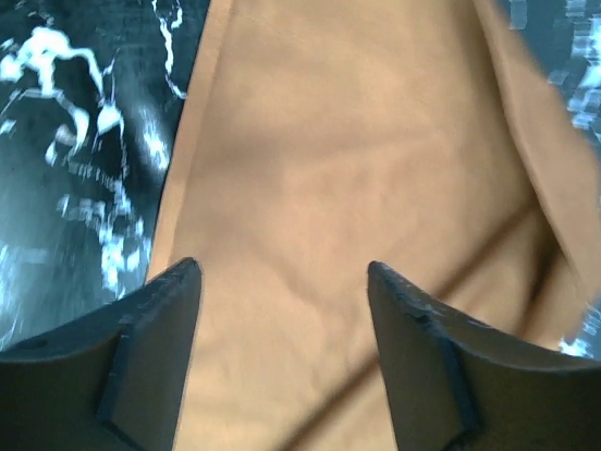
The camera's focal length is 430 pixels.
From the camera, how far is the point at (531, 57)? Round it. approx. 24 cm
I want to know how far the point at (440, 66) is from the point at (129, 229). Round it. approx. 17 cm
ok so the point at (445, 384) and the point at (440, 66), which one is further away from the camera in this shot the point at (440, 66)
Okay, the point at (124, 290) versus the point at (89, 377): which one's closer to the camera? the point at (89, 377)
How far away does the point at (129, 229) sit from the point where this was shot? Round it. approx. 18 cm
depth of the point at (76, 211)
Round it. approx. 16 cm
